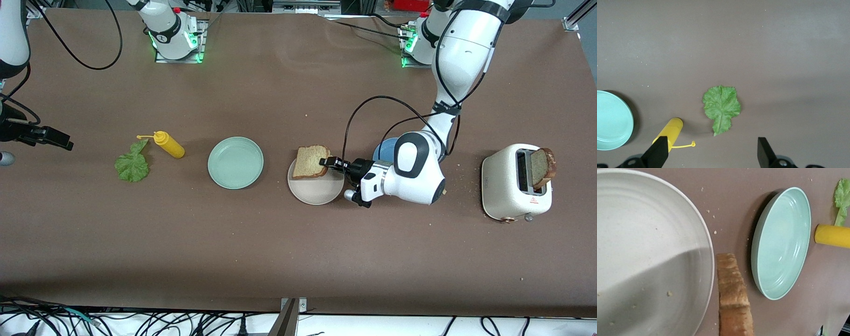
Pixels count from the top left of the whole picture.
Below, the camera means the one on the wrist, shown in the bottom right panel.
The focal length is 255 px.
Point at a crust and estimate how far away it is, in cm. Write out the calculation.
Pixel: (736, 327)
Edge pixels: (720, 320), (752, 320)
Size in pixels = 752 - 720 = 32 px
Real size ≈ 1.7 cm
Depth = focal length × real size / size in pixels = 255 × 1.7 / 32 = 13.5 cm
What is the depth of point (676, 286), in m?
0.280
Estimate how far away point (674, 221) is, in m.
0.252
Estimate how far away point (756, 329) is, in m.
0.491
